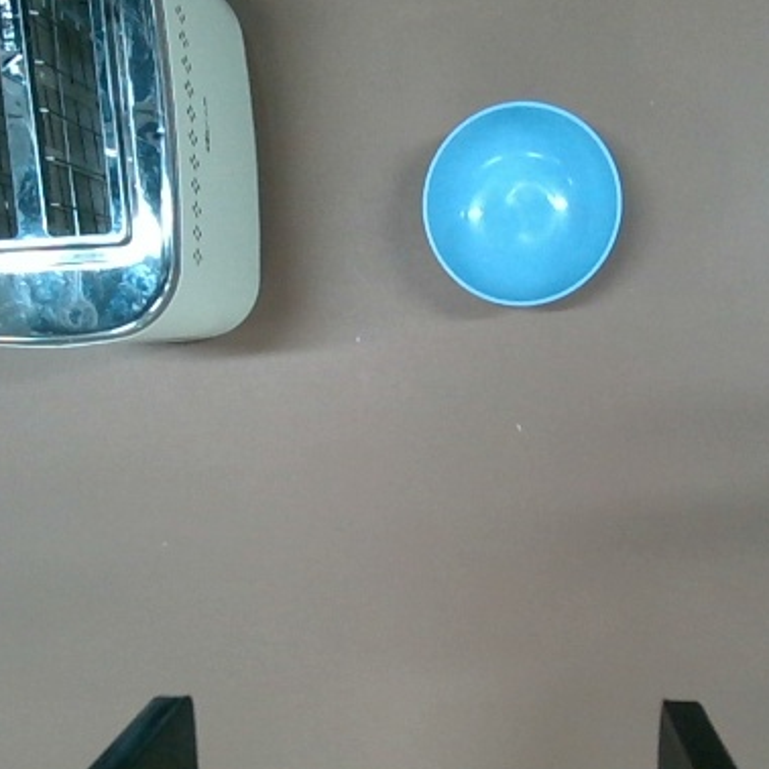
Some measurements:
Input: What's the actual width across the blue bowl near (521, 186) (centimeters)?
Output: 13.8 cm.
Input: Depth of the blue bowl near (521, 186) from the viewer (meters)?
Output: 0.567 m.
